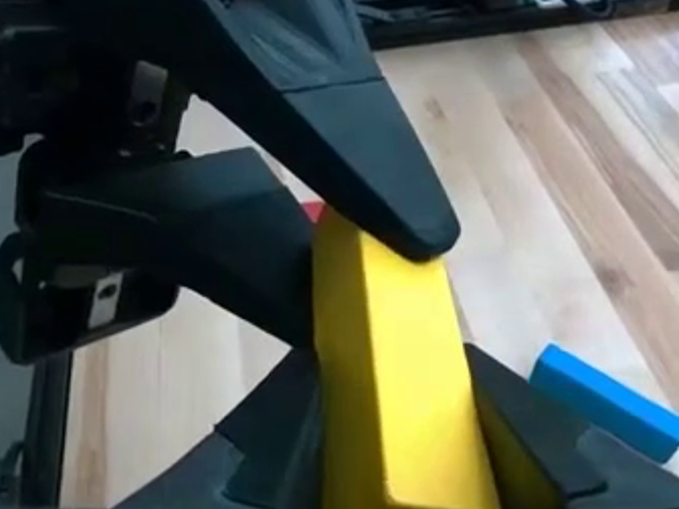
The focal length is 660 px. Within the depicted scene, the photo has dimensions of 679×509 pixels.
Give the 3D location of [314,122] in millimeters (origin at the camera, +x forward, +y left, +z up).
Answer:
(104, 4, 21)

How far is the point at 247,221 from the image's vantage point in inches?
5.44

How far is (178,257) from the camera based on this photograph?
0.133 metres

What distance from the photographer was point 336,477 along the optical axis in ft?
0.277

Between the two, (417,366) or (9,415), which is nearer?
(417,366)

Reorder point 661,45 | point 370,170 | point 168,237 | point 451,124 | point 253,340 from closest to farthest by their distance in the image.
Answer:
point 370,170, point 168,237, point 253,340, point 451,124, point 661,45

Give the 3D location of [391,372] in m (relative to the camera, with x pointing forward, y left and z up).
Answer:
(0.086, -0.007, -0.015)

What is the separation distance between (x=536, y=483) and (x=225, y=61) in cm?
7.8

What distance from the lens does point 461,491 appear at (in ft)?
0.253

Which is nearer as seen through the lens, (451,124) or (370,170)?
(370,170)

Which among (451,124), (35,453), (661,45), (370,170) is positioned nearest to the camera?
(370,170)

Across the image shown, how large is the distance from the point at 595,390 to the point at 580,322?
65mm

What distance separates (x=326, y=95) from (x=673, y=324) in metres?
0.344

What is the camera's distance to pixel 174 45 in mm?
111

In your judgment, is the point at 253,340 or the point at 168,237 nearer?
the point at 168,237

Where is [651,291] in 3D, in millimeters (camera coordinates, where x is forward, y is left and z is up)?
(401, -186, -23)

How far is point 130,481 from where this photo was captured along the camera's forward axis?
12.70 inches

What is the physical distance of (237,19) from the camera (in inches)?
4.31

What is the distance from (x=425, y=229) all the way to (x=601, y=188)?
1.312 ft

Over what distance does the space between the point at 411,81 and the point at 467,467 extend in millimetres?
507

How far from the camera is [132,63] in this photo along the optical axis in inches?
5.47

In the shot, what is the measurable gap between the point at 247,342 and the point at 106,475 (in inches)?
4.10

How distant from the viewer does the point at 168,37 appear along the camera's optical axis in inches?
4.35
